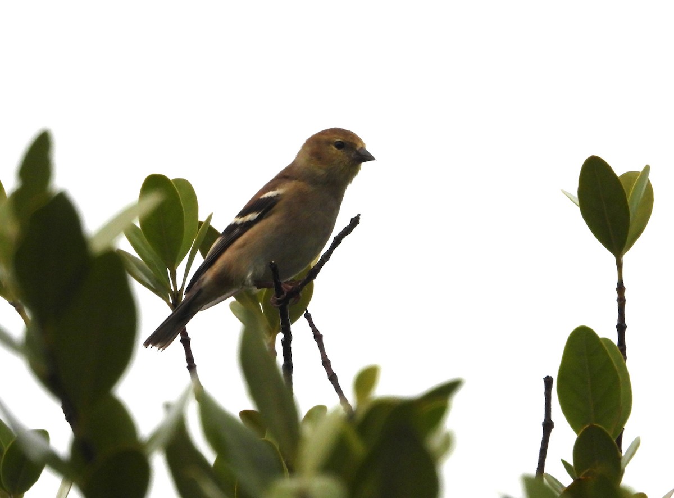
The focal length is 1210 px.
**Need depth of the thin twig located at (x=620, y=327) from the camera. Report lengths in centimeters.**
Approximately 55.7 cm.

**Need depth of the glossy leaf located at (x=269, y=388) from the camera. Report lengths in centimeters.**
Approximately 39.4 cm.

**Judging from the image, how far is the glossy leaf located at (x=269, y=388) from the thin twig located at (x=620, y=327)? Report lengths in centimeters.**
Approximately 22.3 cm.

